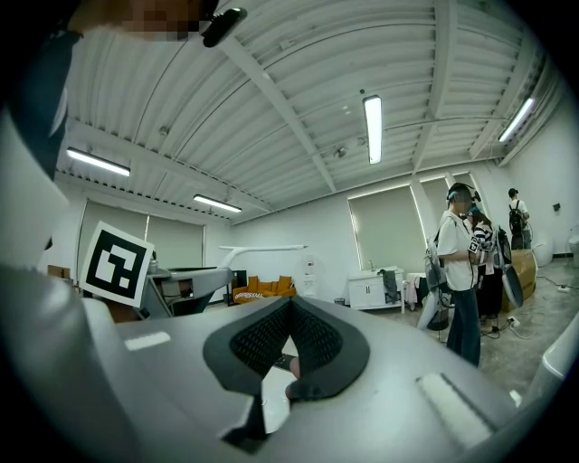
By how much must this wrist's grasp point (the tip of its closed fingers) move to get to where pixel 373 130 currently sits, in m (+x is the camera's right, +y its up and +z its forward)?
(0.930, 1.179, 1.127)

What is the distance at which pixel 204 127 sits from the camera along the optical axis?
1.256m

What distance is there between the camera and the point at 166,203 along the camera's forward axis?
274.5cm

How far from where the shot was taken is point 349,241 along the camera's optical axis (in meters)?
2.814

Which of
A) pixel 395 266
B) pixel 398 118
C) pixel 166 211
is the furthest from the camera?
pixel 166 211

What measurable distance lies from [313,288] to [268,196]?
2.376m

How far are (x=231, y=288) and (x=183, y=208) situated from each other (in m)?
2.624

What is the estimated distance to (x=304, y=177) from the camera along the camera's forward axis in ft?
8.714

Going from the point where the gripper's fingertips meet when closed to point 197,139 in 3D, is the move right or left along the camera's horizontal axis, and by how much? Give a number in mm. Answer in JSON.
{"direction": "left", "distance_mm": 1250}

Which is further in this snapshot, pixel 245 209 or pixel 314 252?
pixel 245 209

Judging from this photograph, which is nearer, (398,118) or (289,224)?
(398,118)

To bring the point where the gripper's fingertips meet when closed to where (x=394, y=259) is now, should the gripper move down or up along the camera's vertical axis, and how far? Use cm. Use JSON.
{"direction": "down", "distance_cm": 56.2}

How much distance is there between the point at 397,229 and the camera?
2413mm

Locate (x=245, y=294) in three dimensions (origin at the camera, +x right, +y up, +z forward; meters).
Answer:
(-1.223, -1.713, 3.248)

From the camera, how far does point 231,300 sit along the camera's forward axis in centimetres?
339.0

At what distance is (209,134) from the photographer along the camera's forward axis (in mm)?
1378

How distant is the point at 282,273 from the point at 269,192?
2.050m

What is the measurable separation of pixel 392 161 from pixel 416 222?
134.8 centimetres

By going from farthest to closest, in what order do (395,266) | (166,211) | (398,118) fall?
(166,211) > (395,266) > (398,118)

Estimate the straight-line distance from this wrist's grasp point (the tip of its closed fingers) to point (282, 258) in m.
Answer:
3.455

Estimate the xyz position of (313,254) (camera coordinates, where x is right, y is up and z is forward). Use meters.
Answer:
(0.485, -0.606, 3.124)

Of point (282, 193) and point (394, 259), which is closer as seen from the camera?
point (394, 259)

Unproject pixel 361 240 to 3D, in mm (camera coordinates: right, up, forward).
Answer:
(1464, -245, 2724)

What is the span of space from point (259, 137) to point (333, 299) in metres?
3.268

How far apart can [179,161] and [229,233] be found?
311.1 cm

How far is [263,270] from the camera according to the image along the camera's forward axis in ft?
12.098

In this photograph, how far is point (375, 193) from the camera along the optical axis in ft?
8.979
